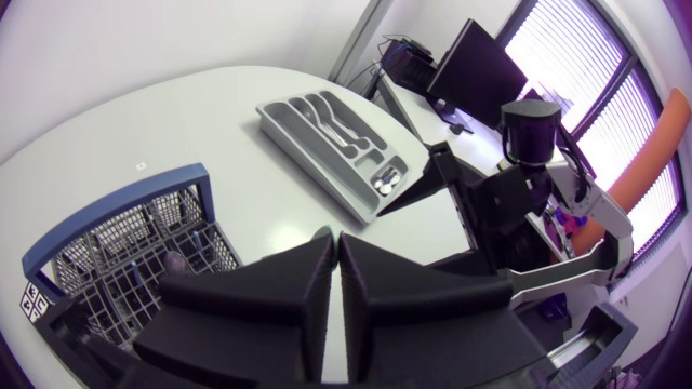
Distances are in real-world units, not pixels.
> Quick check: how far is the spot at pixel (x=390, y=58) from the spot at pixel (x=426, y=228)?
About 102.6 cm, straight-line.
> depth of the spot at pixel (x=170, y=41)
It's about 46.3 cm away.
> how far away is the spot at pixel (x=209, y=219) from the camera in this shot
Maybe 24.3 cm.
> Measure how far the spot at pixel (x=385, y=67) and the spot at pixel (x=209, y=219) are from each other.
Close to 131.2 cm.
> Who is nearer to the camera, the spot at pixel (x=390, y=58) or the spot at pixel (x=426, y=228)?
I'd say the spot at pixel (x=426, y=228).
